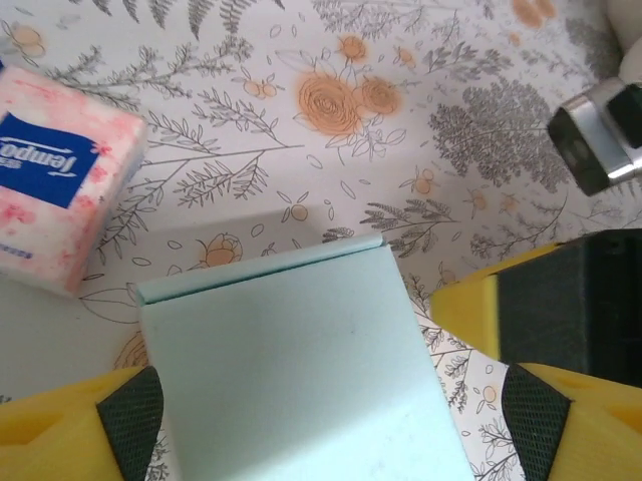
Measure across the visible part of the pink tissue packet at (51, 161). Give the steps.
Real size ≈ 7.4 cm
Endpoints: (4, 274), (80, 93)
Size in pixels = √((80 - 4)² + (274 - 93)²) = 196 px
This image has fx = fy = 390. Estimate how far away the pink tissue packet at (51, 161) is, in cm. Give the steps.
Depth = focal length × real size / size in pixels = 390 × 7.4 / 196 = 14.7 cm
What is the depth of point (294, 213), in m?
0.21
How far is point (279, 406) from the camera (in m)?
0.13
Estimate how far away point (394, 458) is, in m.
0.14
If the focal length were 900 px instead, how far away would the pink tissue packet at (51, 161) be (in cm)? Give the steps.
Depth = focal length × real size / size in pixels = 900 × 7.4 / 196 = 34.0 cm
